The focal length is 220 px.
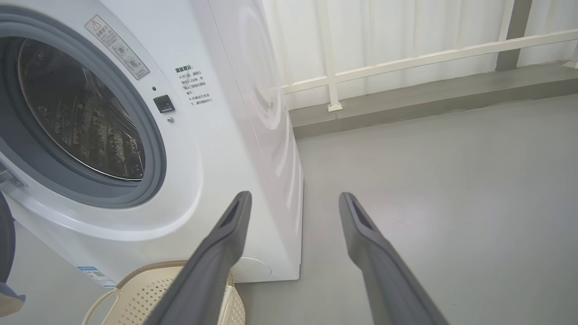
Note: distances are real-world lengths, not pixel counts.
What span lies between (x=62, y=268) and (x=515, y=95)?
6.505 ft

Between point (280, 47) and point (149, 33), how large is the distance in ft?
3.219

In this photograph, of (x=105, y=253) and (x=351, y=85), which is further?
(x=351, y=85)

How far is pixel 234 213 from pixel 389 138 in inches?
39.38

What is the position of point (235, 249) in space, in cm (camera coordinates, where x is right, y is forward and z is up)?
(-2.0, 8.6, -2.7)

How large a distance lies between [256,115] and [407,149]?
716 millimetres

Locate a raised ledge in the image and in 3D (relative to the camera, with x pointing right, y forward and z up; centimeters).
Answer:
(406, 104), at (56.0, 103.8, 36.0)

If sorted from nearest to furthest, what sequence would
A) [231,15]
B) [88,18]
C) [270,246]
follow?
[88,18], [231,15], [270,246]

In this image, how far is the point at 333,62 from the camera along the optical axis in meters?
1.103

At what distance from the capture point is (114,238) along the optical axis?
1.560 feet

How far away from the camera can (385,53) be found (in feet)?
3.467

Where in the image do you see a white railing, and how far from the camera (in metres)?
(406, 62), 1.035 metres

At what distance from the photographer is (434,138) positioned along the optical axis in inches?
34.42

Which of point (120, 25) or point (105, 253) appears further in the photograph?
point (105, 253)

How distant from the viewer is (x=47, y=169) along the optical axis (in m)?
0.419

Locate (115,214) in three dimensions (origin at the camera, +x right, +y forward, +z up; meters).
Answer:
(-0.356, 0.453, -0.071)

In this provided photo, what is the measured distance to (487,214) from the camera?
0.556 m

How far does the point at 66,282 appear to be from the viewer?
28.63 inches

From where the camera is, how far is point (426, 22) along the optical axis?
955 mm
